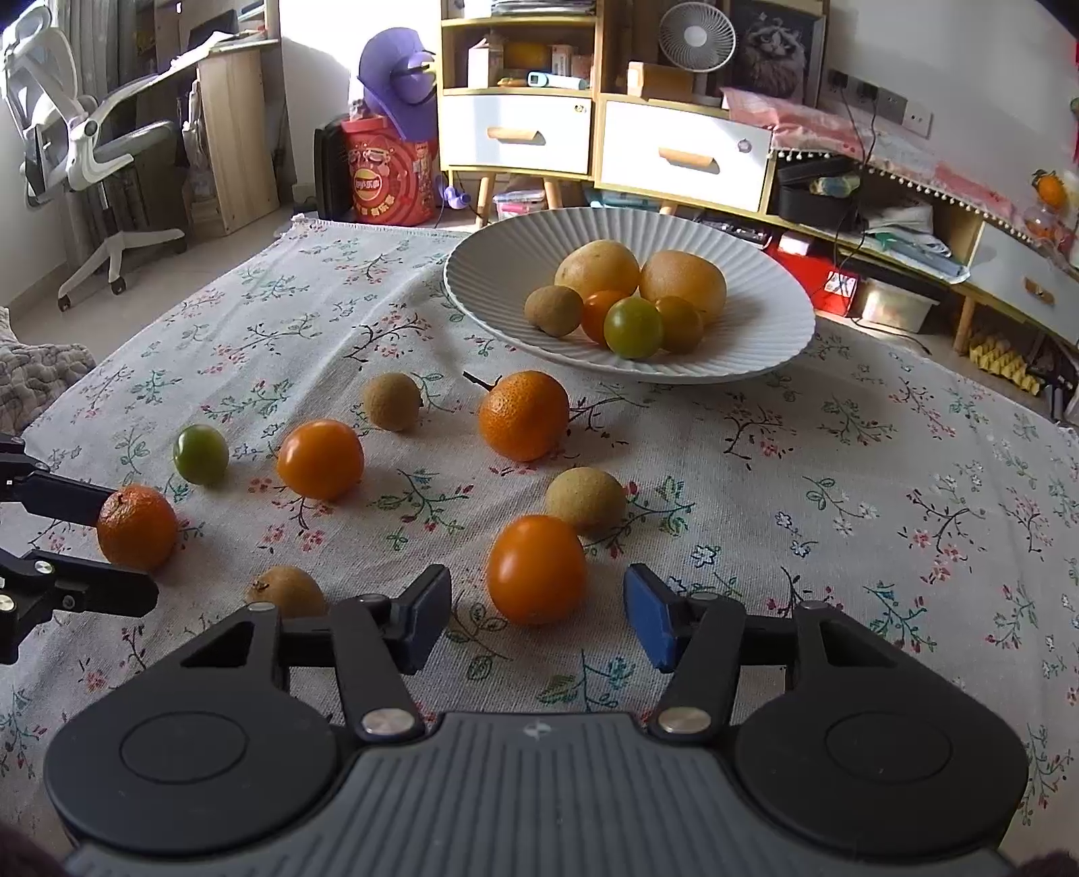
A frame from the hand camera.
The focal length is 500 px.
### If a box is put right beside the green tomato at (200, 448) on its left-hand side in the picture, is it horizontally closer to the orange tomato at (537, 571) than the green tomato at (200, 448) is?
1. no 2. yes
1

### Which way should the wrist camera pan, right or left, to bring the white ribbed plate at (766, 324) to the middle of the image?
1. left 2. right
2

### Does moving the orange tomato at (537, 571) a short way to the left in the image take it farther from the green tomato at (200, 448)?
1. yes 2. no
2

